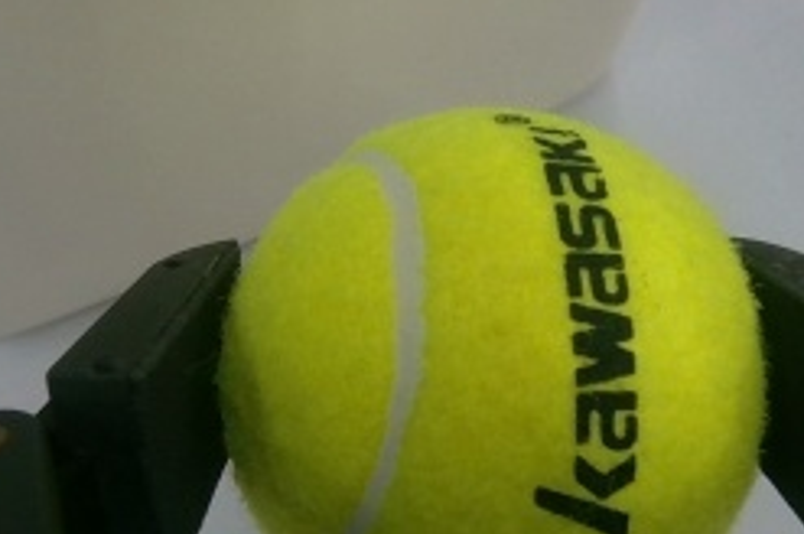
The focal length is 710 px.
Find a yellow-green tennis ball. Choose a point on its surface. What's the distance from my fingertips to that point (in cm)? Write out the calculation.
Where the fingertips would meet: pixel (484, 343), depth ≈ 11.2 cm
Yellow-green tennis ball: pixel (493, 369), depth ≈ 6.9 cm
Ahead = object depth − fingertip depth = 6.9 − 11.2 = -4.3 cm
Right of the fingertips ≈ -0.3 cm
Down from the fingertips ≈ 0.0 cm
Total distance = √(ahead² + right² + down²) = √((-4.3)² + (-0.3)² + 0.0²) = 4.3 cm
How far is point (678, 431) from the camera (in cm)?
7.1
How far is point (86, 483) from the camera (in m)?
0.072
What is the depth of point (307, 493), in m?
0.077
